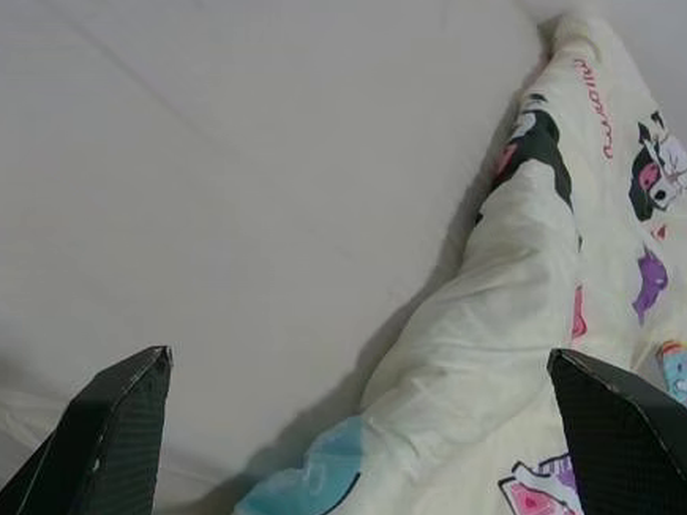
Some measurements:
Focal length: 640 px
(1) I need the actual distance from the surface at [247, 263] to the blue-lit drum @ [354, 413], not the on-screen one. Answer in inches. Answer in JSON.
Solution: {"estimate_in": null}
(2) cartoon-print duvet visible? Answer in JSON.
Solution: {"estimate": true}
